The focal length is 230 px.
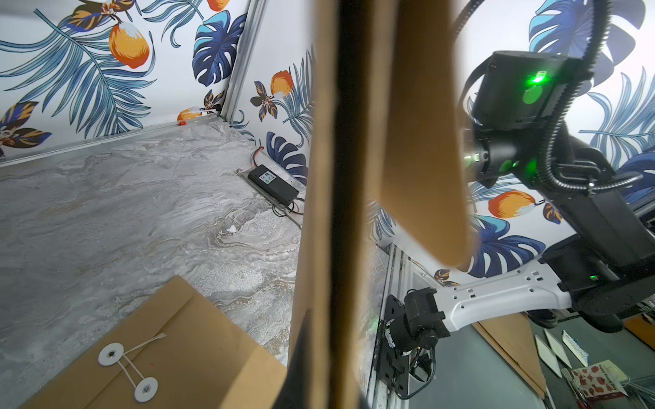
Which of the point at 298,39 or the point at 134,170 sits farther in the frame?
the point at 298,39

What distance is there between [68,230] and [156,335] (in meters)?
0.215

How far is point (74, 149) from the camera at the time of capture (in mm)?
450

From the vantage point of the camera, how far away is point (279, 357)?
39.7cm

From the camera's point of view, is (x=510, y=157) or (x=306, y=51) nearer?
(x=510, y=157)

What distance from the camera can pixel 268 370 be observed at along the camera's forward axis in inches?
14.71

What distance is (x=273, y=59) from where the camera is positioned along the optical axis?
0.709 m

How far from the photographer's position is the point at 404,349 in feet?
1.635

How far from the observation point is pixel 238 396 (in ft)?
1.097

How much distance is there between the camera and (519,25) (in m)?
0.470

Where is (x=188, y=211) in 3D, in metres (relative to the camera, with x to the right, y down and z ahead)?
(-0.286, 0.036, 0.489)

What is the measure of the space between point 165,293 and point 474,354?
0.782m

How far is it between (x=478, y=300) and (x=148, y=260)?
59.3 centimetres

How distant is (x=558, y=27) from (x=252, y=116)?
805 millimetres

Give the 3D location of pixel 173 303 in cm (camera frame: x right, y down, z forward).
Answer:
(-23.7, 16.5, 36.6)

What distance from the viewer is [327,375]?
0.068 metres

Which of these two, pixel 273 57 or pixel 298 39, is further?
pixel 273 57

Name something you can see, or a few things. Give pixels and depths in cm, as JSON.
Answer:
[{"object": "power adapter", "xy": [273, 181], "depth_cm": 66.5}]
